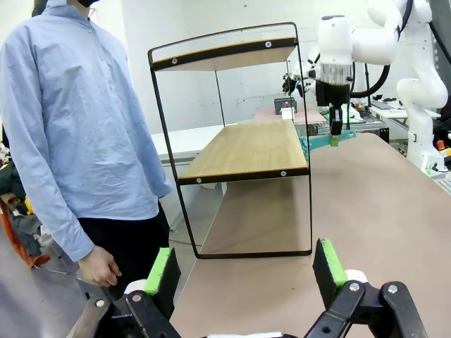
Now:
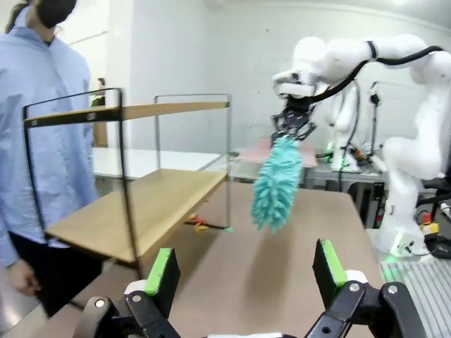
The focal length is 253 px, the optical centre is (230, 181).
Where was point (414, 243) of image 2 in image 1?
[437, 164]
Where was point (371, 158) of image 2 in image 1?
[369, 108]
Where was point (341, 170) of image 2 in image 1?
[348, 122]
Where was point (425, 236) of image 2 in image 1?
[444, 158]
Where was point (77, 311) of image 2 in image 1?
[209, 262]
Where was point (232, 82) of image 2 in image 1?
hidden
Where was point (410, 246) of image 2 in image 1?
[435, 166]
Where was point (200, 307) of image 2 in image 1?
[320, 223]
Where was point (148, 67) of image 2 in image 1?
[144, 55]
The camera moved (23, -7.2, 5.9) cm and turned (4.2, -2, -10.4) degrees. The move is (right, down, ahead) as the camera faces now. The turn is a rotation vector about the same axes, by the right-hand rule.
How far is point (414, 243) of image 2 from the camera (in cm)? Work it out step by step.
In image 1: (437, 164)
Lens distortion: too large to triangulate
Estimated depth ≈ 70.5 cm
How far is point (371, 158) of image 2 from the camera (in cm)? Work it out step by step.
In image 1: (369, 108)
Lens distortion: too large to triangulate
Estimated depth ≈ 198.6 cm
